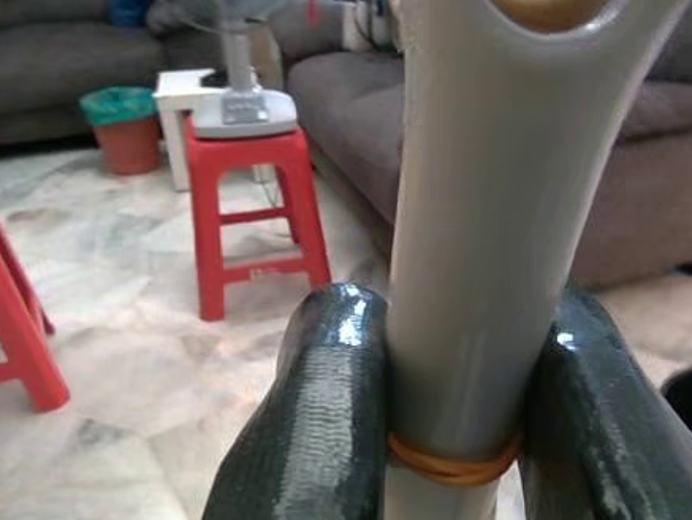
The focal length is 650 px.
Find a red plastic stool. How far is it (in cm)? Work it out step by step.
Pixel: (209, 157)
Endpoints: (194, 222), (317, 212)
Size in the image = √((317 - 194)² + (222 - 212)²) = 123 px
Actual size ≈ 26.5 cm
Depth = focal length × actual size / size in the image = 650 × 26.5 / 123 = 140.0 cm
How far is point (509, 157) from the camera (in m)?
0.06
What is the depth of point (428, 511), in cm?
9.2
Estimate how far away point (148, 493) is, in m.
1.07
